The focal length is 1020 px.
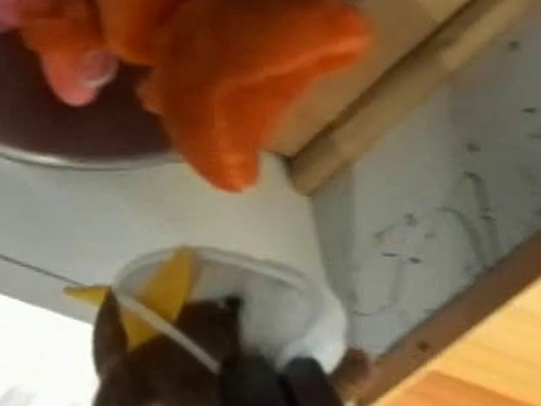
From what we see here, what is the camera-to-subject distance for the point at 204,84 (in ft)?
0.808

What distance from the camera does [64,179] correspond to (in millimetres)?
282

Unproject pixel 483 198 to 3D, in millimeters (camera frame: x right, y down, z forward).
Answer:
(55, 0, 283)

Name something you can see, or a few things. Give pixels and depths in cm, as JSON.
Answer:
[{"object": "orange doll", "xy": [258, 48], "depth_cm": 24.0}, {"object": "brown doll", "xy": [158, 374], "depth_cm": 16.0}]

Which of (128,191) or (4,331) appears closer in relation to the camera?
(4,331)

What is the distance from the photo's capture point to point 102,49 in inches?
10.44

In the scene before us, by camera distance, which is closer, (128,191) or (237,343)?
(237,343)

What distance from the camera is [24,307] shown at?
244 millimetres

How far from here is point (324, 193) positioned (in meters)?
0.342

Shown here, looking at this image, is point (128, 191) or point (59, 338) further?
point (128, 191)

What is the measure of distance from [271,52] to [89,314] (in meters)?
0.077

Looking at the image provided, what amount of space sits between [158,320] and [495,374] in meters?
0.141

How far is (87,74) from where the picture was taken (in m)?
0.267

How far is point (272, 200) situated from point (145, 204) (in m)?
0.051

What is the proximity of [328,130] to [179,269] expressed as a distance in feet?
0.555

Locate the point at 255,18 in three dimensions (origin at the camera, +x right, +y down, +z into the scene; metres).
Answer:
(-0.004, -0.041, 0.241)

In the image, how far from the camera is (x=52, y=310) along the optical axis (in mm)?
246

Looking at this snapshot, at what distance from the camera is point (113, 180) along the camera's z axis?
0.968ft
